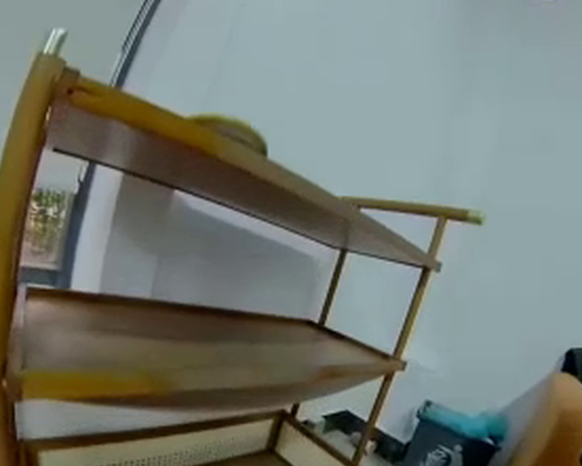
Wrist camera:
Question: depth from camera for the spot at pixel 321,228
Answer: Approx. 536 millimeters.

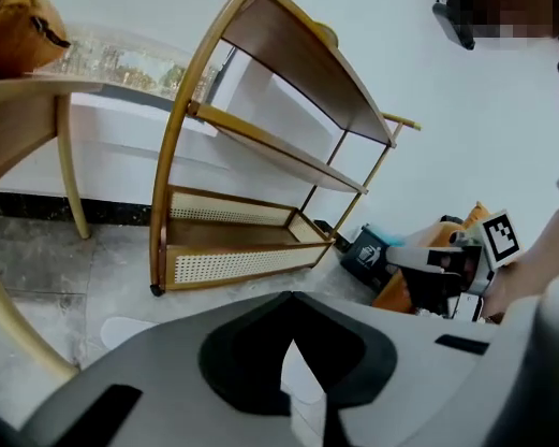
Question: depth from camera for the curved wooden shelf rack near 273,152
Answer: Approx. 287 millimeters.

